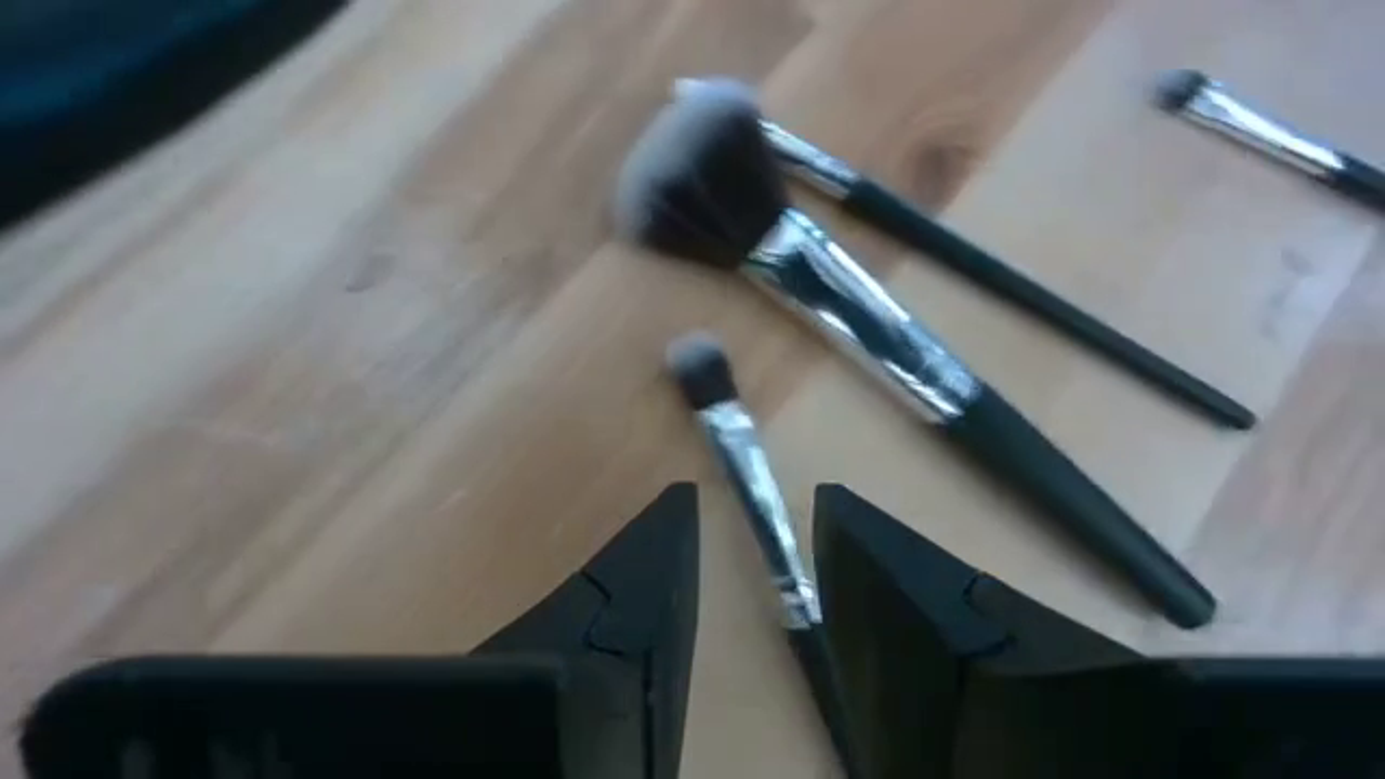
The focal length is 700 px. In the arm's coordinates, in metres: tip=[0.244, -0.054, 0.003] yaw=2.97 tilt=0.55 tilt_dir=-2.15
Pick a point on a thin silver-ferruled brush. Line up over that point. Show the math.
Thin silver-ferruled brush: at (736, 442)
Going straight down, the gripper lands at: (729, 517)
Gap right in the image ≈ 0.001 m
Gap up in the image ≈ 0.013 m
Image right, in the arm's axes = (cos(yaw), sin(yaw)) = (cos(2.97), sin(2.97)) = (-0.985, 0.171)
Image up, in the arm's axes = (-sin(yaw), cos(yaw)) = (-0.171, -0.985)
Move = gap right × image right + gap up × image up = 0.001 × (-0.985, 0.171) + 0.013 × (-0.171, -0.985) = (-0.003, -0.013) m
Goal = tip + move = (0.244, -0.054) + (-0.003, -0.013) = (0.241, -0.067) m
Distance to move = √((-0.003)² + (-0.013)²) = 0.013 m
Lined up before moving (within 0.02 m)? 0.013 < 0.02, so yes
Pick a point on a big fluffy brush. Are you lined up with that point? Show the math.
Big fluffy brush: at (868, 325)
Going straight down, the gripper lands at: (729, 517)
Gap right in the image ≈ 0.025 m
Gap up in the image ≈ 0.035 m
Image right, in the arm's axes = (cos(yaw), sin(yaw)) = (cos(2.97), sin(2.97)) = (-0.985, 0.171)
Image up, in the arm's axes = (-sin(yaw), cos(yaw)) = (-0.171, -0.985)
Move = gap right × image right + gap up × image up = 0.025 × (-0.985, 0.171) + 0.035 × (-0.171, -0.985) = (-0.031, -0.030) m
Goal = tip + move = (0.244, -0.054) + (-0.031, -0.030) = (0.213, -0.084) m
Distance to move = √((-0.031)² + (-0.030)²) = 0.043 m
Lined up (within 0.02 m)? 0.043 ≥ 0.02, so no
